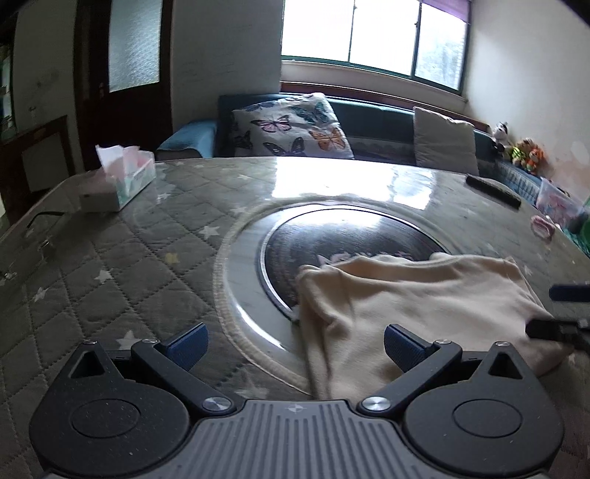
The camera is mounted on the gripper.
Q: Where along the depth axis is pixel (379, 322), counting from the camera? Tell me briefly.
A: It's 190 mm away.
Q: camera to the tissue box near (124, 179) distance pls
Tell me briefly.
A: Maybe 321 mm.
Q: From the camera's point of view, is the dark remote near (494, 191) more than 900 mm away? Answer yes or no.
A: No.
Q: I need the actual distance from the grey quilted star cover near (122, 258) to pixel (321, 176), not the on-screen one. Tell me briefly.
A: Just about 348 mm.
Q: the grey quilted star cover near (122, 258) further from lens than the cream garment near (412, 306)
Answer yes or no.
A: Yes.
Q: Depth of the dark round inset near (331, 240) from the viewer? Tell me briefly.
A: Its depth is about 315 mm.
